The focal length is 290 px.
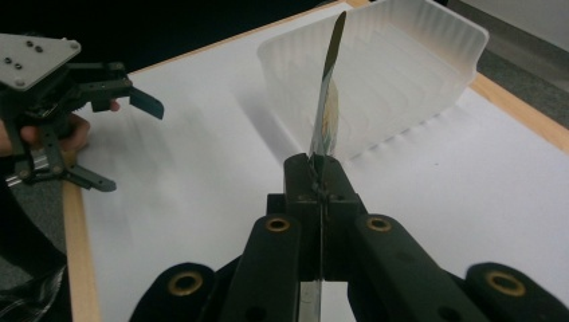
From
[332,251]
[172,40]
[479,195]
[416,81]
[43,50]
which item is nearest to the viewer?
[332,251]

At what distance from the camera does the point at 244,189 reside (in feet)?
1.069

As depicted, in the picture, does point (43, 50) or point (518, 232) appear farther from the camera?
point (518, 232)

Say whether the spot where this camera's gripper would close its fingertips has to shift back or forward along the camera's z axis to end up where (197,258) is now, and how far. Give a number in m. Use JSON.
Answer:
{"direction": "forward", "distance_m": 0.173}

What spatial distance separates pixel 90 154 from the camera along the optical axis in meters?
0.365

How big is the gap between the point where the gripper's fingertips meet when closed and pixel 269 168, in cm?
22.9

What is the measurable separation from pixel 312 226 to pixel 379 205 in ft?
0.804

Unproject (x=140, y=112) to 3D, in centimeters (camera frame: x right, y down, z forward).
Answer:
(-19.9, -6.7, 40.3)

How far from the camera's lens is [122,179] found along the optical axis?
342mm

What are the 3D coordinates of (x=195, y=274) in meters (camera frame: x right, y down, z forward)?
(-0.018, 0.023, 0.059)

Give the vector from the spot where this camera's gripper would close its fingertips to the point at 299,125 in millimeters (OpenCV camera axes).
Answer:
(9, -46, 211)

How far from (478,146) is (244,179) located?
0.276 meters

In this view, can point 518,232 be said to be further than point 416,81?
No

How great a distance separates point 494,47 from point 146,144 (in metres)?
1.855

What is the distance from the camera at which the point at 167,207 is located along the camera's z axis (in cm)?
31.9

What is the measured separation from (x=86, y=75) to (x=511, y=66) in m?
1.797

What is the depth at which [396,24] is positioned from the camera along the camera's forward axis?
39.7 cm

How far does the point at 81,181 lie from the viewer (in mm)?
258

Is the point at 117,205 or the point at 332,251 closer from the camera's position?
the point at 332,251

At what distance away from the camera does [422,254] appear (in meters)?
0.060

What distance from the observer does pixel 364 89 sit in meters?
0.336

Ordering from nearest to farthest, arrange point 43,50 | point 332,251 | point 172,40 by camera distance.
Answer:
point 332,251 → point 43,50 → point 172,40

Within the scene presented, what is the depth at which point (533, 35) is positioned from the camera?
1441mm

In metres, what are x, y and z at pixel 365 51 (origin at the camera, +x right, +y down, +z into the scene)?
(0.107, -0.143, 0.380)

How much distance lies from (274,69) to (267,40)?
0.034 m

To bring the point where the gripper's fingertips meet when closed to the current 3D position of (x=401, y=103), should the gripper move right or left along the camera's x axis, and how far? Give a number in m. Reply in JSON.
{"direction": "right", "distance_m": 0.116}

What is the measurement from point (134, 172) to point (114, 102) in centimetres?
8.3
